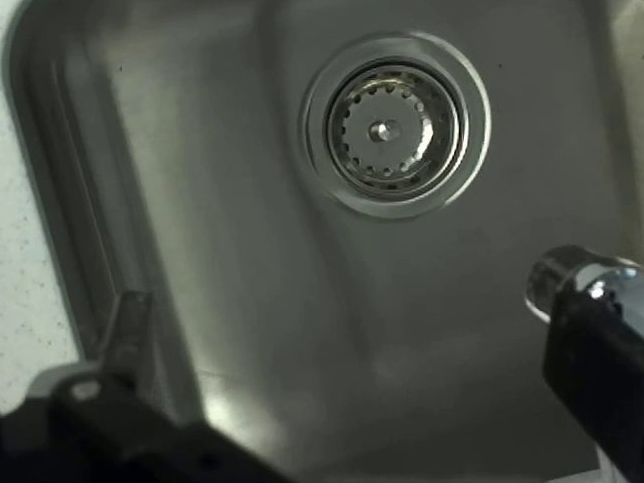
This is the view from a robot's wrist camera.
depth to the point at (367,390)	49 cm.
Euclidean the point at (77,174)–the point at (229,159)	10 cm.
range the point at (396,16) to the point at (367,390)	24 cm.
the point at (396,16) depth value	46 cm.
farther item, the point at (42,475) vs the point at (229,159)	The point at (229,159).
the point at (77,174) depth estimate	41 cm.
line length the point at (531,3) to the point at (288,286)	23 cm.
